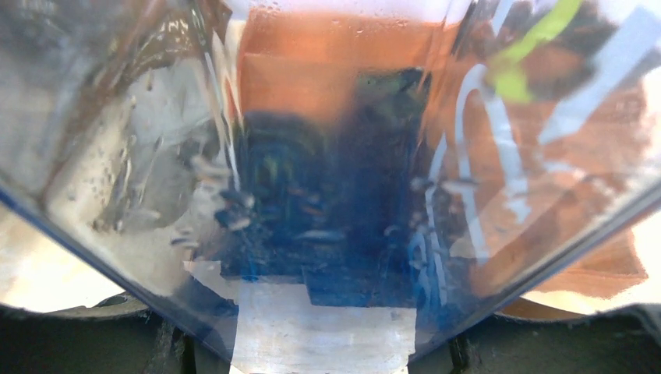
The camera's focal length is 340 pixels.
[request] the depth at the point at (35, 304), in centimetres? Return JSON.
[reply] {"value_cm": 25.1}
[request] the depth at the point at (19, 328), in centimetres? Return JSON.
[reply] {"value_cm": 3.2}
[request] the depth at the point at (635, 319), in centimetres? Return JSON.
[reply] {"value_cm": 3.3}
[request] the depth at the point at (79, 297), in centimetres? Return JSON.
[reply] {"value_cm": 25.7}
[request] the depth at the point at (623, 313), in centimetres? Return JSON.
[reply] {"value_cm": 3.4}
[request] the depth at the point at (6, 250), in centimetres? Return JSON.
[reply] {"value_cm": 27.0}
